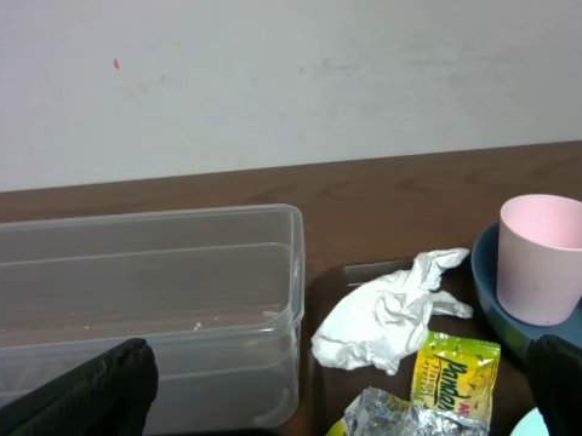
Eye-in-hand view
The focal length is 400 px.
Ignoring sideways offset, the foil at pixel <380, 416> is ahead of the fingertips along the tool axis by 7.3 cm.
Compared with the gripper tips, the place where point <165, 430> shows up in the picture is lower.
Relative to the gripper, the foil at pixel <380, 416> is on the right.
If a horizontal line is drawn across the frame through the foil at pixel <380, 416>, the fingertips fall above it.
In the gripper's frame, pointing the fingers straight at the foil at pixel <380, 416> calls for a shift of 2.3 cm to the right and 11.7 cm down.
